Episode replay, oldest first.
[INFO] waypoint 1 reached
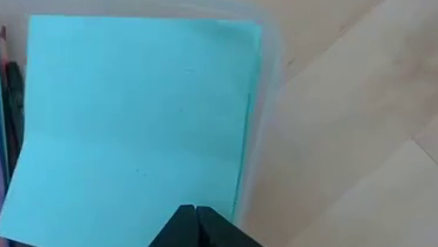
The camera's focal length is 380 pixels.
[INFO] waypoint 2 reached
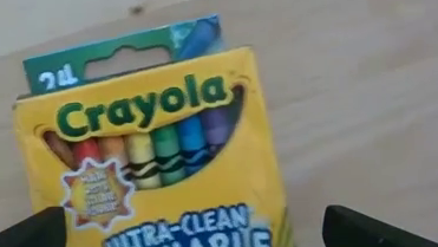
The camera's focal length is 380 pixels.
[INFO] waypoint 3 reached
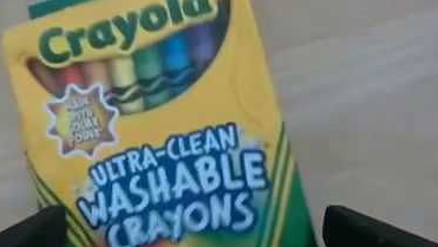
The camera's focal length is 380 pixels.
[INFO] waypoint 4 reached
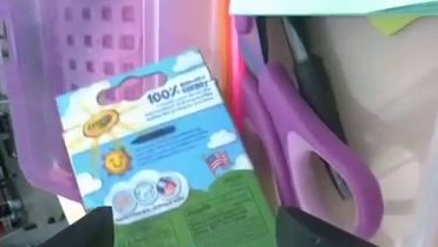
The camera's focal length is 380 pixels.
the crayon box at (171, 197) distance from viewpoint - 14.4 cm.
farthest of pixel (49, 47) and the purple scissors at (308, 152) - Pixel (49, 47).
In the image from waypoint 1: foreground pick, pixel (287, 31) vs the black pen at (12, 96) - The black pen at (12, 96).
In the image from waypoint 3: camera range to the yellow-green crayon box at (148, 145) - 10.2 cm.
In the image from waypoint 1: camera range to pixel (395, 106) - 15.9 cm.
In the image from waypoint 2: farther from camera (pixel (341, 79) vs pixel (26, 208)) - Pixel (341, 79).
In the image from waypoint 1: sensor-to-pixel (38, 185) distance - 11.8 cm.
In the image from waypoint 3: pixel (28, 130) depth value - 10.0 cm.
